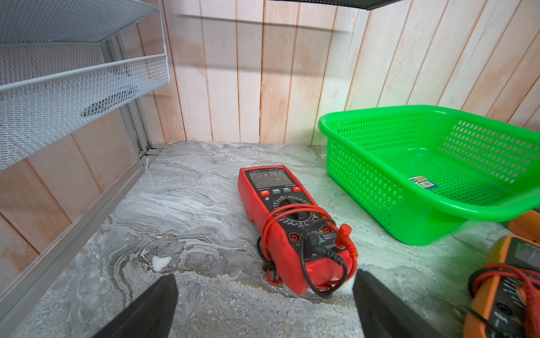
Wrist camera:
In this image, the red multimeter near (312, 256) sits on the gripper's right.
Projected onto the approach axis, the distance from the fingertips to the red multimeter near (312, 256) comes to 56 millimeters.
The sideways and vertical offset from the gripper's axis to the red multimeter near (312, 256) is 42 millimeters to the right and 50 millimeters down.
